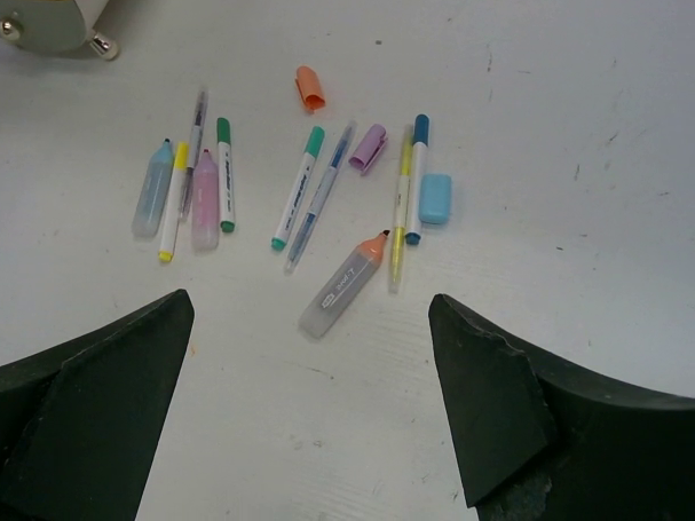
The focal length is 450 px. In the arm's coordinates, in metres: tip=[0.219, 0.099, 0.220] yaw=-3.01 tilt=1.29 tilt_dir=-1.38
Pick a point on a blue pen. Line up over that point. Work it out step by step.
Blue pen: at (330, 176)
Where the gripper would land: (377, 379)
Gap right in the picture ≈ -0.035 m
Gap up in the picture ≈ 0.175 m
Picture right, in the arm's axes = (cos(yaw), sin(yaw)) = (cos(-3.01), sin(-3.01)) = (-0.991, -0.131)
Picture up, in the arm's axes = (-sin(yaw), cos(yaw)) = (0.131, -0.991)
Move = gap right × picture right + gap up × picture up = -0.035 × (-0.991, -0.131) + 0.175 × (0.131, -0.991) = (0.058, -0.169) m
Goal = tip + move = (0.219, 0.099) + (0.058, -0.169) = (0.277, -0.070) m
Length of the move = √(0.058² + (-0.169)²) = 0.179 m
Lined up to begin with (within 0.02 m)? 0.179 ≥ 0.02, so no
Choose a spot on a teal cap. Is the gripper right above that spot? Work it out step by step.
Teal cap: at (314, 143)
Where the gripper would land: (377, 379)
Gap right in the picture ≈ -0.051 m
Gap up in the picture ≈ 0.211 m
Picture right, in the arm's axes = (cos(yaw), sin(yaw)) = (cos(-3.01), sin(-3.01)) = (-0.991, -0.131)
Picture up, in the arm's axes = (-sin(yaw), cos(yaw)) = (0.131, -0.991)
Move = gap right × picture right + gap up × picture up = -0.051 × (-0.991, -0.131) + 0.211 × (0.131, -0.991) = (0.078, -0.202) m
Goal = tip + move = (0.219, 0.099) + (0.078, -0.202) = (0.297, -0.103) m
Length of the move = √(0.078² + (-0.202)²) = 0.217 m
Lined up (within 0.02 m)? 0.217 ≥ 0.02, so no
